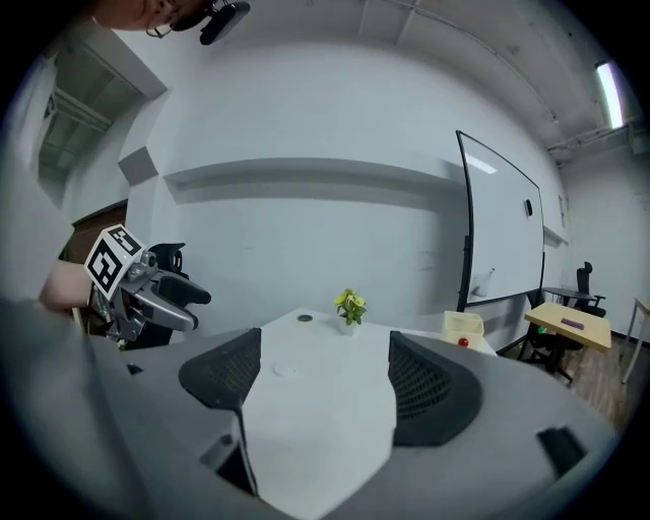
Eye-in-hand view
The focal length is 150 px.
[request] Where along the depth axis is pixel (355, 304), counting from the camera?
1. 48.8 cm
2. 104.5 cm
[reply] 1. 48.8 cm
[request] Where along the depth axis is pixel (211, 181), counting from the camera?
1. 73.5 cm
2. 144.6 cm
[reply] 1. 73.5 cm
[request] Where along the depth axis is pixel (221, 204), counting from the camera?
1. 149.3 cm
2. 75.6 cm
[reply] 2. 75.6 cm
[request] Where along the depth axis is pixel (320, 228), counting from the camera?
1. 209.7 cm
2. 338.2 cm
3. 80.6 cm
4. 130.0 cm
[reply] 3. 80.6 cm
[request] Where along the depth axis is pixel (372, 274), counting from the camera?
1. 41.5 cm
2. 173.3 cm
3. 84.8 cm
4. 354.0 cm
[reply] 3. 84.8 cm
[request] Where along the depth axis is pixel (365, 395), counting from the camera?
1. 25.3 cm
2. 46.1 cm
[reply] 1. 25.3 cm
